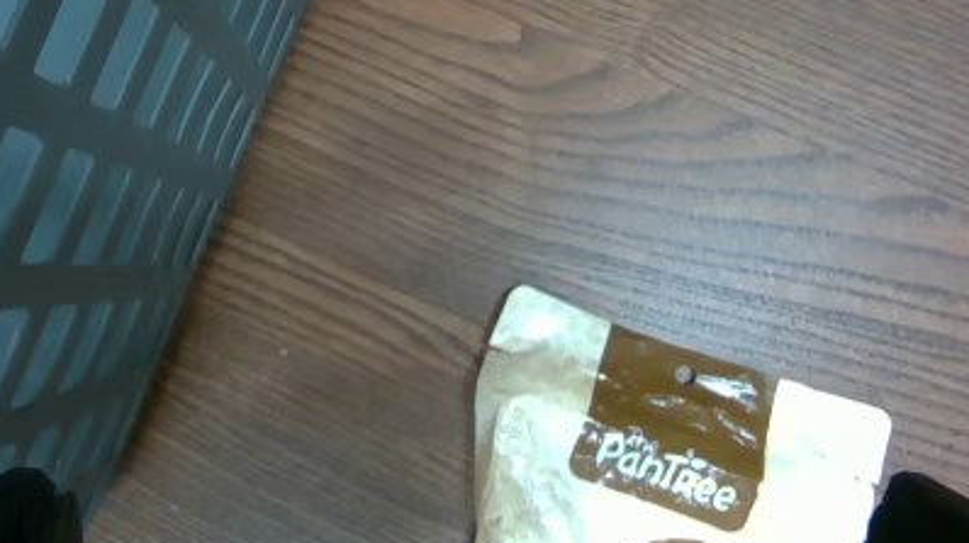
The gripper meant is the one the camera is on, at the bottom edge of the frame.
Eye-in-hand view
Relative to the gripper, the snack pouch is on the right.
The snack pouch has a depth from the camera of 30 centimeters.
